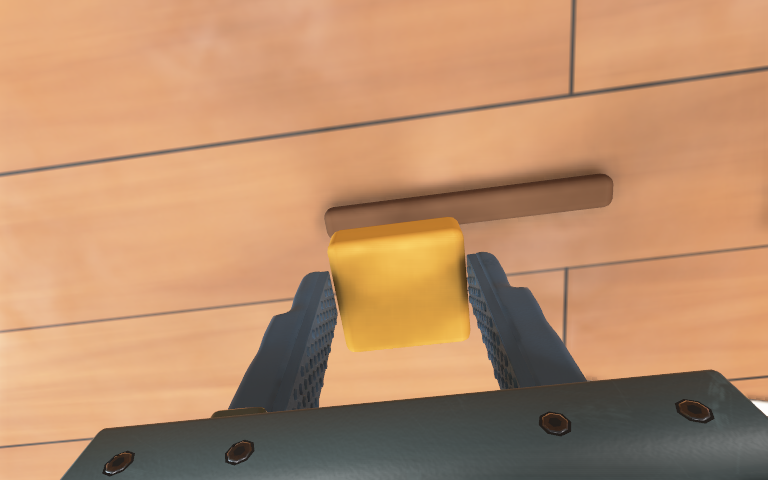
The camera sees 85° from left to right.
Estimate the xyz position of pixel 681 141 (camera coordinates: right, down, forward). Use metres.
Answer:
(0.162, -0.054, 0.228)

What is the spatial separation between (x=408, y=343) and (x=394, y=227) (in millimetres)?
48

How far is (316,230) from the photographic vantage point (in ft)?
0.83

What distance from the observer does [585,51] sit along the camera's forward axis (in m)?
0.21

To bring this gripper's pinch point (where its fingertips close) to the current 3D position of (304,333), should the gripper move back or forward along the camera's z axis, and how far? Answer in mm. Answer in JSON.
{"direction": "back", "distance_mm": 41}

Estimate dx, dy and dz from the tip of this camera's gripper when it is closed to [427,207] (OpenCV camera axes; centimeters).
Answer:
(1.8, -3.5, 6.8)

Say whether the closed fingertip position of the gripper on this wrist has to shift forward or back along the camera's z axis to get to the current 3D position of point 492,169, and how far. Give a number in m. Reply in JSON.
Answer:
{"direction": "forward", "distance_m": 0.073}

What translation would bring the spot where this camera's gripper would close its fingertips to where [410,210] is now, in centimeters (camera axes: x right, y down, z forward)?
(0.8, -3.4, 6.9)

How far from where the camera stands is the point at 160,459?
6.9 centimetres

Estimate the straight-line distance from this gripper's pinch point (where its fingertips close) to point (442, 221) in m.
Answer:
0.03

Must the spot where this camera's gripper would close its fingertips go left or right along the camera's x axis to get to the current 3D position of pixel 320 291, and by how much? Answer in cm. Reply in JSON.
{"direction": "left", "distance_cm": 2.8}

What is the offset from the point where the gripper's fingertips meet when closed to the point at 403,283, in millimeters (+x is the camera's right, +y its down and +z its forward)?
(1, -1, -2)

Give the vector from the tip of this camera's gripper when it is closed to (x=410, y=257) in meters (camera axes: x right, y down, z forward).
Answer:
(0.004, -0.011, -0.006)

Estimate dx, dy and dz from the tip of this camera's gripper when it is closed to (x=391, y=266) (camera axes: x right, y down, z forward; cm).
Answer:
(-0.3, -0.7, -0.5)

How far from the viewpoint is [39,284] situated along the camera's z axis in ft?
0.88

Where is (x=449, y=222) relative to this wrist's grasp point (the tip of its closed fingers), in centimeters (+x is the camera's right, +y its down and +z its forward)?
(1.9, -2.4, -0.1)

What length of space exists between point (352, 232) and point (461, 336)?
0.199ft

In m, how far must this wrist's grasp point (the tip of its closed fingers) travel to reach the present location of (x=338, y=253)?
0.03

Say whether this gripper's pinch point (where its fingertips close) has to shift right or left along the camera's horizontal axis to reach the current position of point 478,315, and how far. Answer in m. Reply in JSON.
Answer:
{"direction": "right", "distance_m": 0.025}

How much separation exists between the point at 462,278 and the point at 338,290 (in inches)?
1.89
